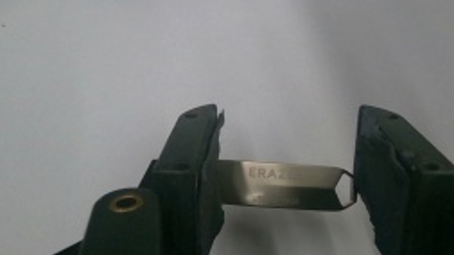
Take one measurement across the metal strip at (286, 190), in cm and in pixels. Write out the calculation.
Real span ≈ 1.1 cm
Edge pixels: (286, 207), (288, 164)
Span in the image = sqrt((288 - 286)^2 + (207 - 164)^2) = 43 px
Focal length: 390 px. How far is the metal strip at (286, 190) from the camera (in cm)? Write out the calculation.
Distance = focal length * real span / span in the image = 390 * 1.1 / 43 = 10.0 cm
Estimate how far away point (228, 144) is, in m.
0.133
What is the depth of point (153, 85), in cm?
14.3
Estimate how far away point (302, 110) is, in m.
0.141
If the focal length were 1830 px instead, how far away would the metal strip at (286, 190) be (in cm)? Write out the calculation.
Distance = focal length * real span / span in the image = 1830 * 1.1 / 43 = 46.8 cm
